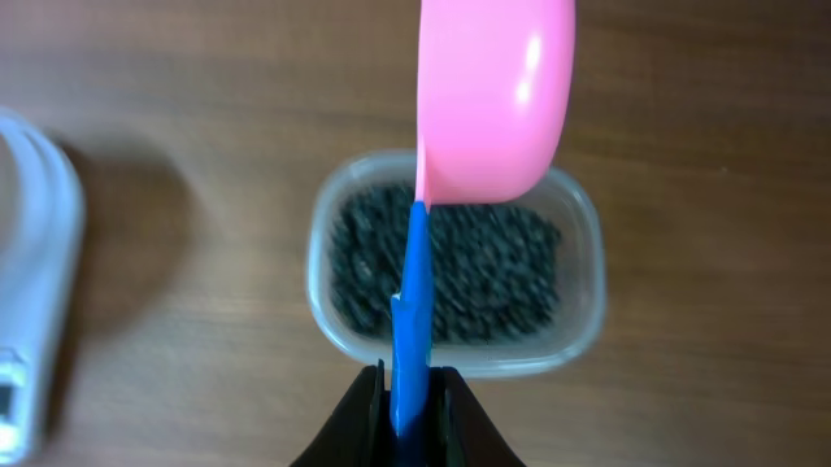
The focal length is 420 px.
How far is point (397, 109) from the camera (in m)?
0.329
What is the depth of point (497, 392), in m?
0.283
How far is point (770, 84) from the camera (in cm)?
35.2
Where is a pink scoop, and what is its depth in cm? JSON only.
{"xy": [497, 43], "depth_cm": 9.8}
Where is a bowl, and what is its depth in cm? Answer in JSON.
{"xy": [533, 356], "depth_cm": 22.2}
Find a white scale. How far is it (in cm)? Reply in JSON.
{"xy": [42, 199], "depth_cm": 26.4}
